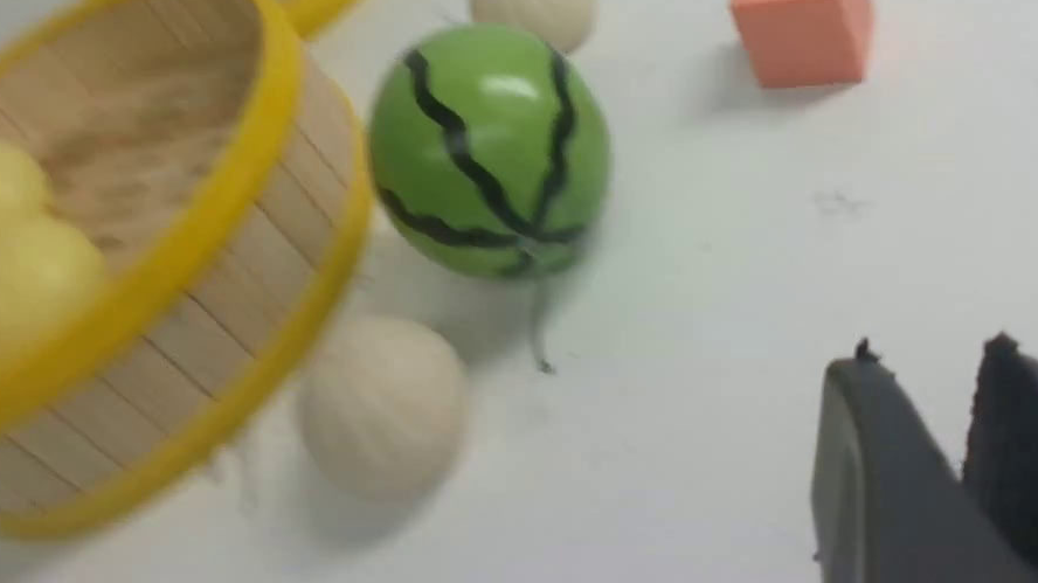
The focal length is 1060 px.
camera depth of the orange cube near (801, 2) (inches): 12.6
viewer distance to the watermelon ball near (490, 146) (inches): 11.5
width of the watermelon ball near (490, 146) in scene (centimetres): 7.0
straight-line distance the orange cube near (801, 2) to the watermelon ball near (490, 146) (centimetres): 10.7
